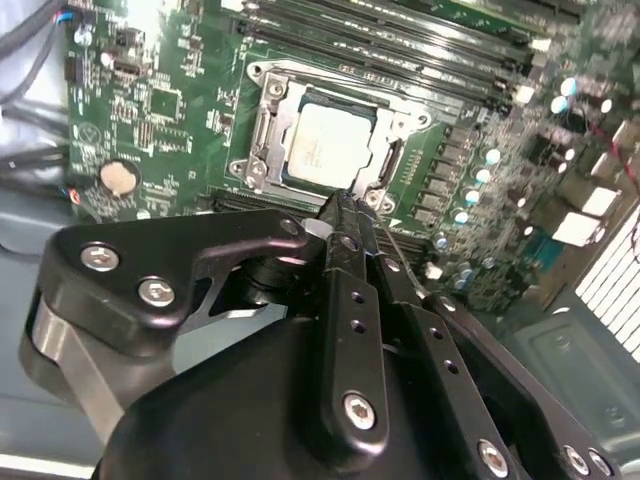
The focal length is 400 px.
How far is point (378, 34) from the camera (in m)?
0.20
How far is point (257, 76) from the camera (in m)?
0.21
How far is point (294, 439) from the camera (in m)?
0.06
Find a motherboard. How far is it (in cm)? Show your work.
Position in the image: (470, 117)
Endpoints: (71, 156), (623, 156)
Size in the image = 623 - 71 = 552 px
Physical size ≈ 31.2 cm
Distance = focal length × physical size / size in the image = 400 × 31.2 / 552 = 22.6 cm
